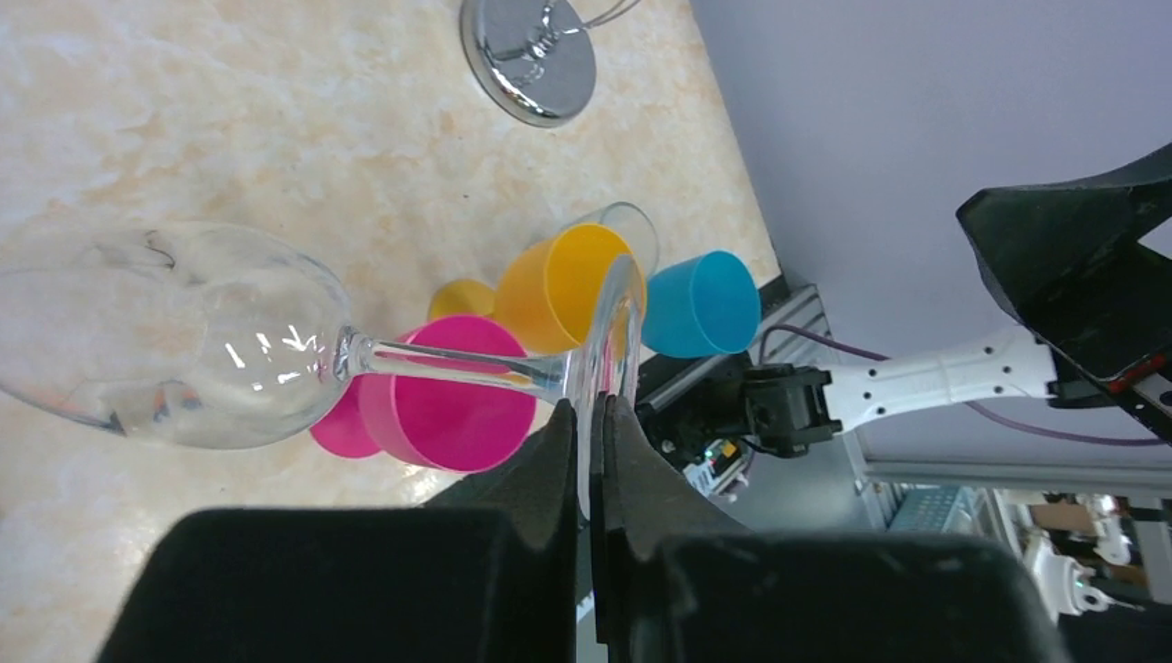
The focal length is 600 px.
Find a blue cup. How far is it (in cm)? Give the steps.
Location: (722, 297)
Edge pixels: (702, 256), (702, 357)
Apparent size = 357 - 256 = 101 px
True size: about 8.3 cm
Depth = focal length * true size / apparent size = 600 * 8.3 / 101 = 49.3 cm
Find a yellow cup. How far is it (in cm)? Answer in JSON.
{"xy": [535, 318], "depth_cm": 36.6}
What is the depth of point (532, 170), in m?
0.566
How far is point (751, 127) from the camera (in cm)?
84.8
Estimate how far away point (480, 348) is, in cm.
32.2
